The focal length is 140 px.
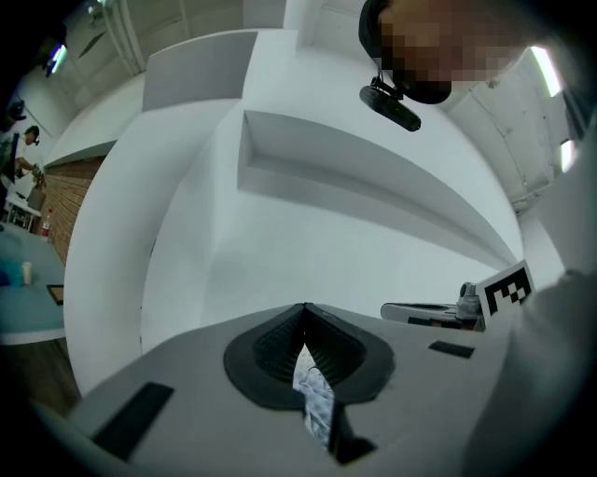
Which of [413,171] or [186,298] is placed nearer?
[186,298]

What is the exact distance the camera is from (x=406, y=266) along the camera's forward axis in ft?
1.320

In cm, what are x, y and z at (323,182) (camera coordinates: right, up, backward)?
(7.1, 16.9, -42.2)

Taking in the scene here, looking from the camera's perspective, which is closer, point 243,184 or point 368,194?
point 243,184

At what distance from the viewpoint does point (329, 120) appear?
28.4 centimetres

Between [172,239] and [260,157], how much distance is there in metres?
0.361

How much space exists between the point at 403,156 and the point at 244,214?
0.460 meters

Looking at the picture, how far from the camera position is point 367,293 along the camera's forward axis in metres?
0.361

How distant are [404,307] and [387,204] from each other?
0.404 metres

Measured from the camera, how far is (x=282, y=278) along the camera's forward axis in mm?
336

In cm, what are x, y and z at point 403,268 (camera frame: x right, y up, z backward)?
(33.9, -10.9, -39.9)

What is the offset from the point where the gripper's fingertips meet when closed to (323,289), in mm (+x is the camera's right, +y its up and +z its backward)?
(50, -83, -235)

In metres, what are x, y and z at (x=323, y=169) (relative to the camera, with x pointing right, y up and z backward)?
(0.074, 0.220, -0.434)

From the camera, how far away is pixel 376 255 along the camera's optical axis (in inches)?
15.46

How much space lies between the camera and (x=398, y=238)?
0.422 meters

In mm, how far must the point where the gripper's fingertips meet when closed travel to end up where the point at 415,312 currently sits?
134

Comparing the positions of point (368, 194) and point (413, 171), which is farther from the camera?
point (368, 194)

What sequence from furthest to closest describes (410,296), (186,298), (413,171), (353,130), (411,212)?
1. (411,212)
2. (410,296)
3. (413,171)
4. (353,130)
5. (186,298)

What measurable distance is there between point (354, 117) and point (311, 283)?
45.2 centimetres

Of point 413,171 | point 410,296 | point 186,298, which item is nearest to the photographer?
point 186,298

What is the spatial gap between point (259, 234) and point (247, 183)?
158 millimetres

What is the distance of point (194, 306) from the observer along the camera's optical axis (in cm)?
22.9

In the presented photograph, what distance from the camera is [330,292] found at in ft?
1.135

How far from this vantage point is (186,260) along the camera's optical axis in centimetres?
19.8

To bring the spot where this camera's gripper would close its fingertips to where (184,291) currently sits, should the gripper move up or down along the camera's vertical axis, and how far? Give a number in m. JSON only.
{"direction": "down", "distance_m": 0.044}

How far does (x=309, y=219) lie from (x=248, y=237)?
168mm

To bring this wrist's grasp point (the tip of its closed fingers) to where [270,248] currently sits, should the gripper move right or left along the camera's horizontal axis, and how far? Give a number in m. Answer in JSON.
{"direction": "left", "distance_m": 0.085}
